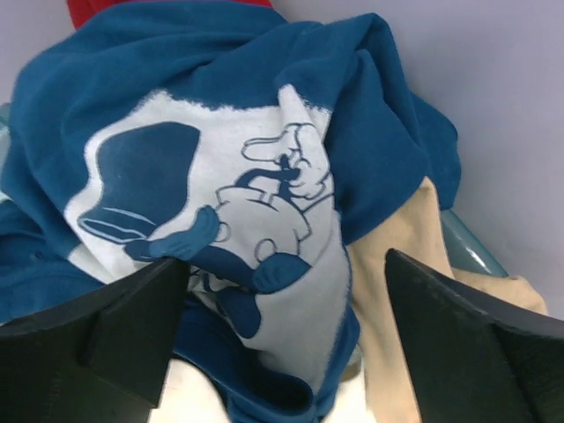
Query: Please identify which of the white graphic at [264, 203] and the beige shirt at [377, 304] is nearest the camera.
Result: the white graphic
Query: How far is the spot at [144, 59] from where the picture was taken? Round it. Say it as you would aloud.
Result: sixteen centimetres
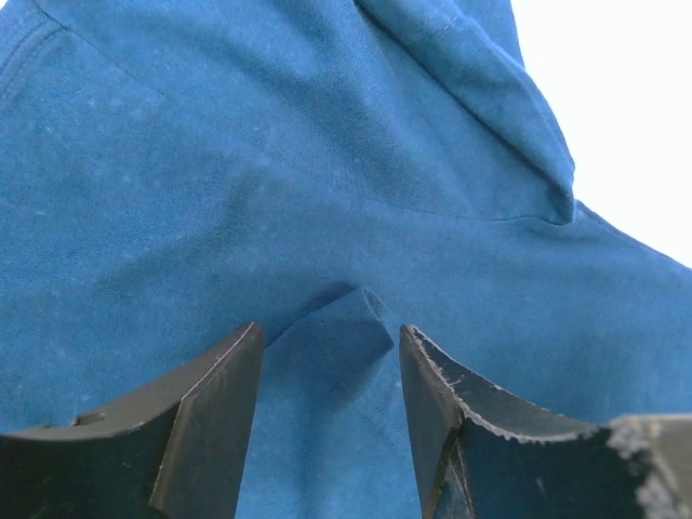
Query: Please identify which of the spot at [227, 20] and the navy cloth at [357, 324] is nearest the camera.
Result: the spot at [227, 20]
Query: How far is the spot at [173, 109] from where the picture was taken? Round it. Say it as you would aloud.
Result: fourteen centimetres
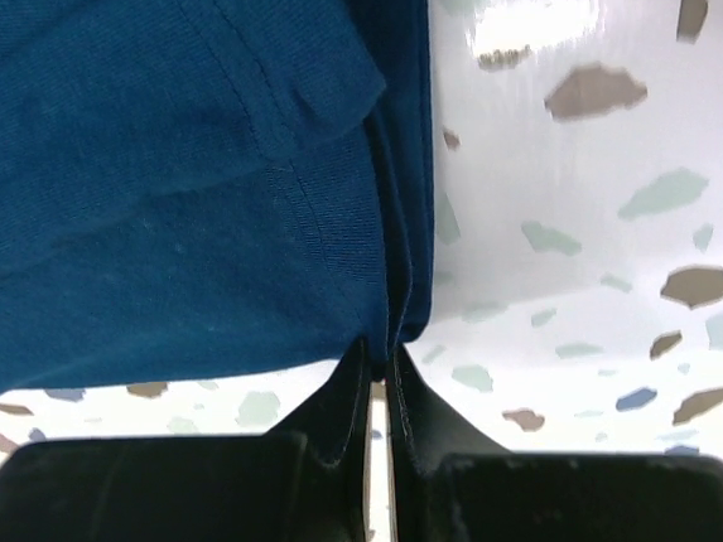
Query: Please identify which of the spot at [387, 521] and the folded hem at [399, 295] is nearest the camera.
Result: the folded hem at [399, 295]
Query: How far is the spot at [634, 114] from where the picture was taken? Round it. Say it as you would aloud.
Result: eleven centimetres
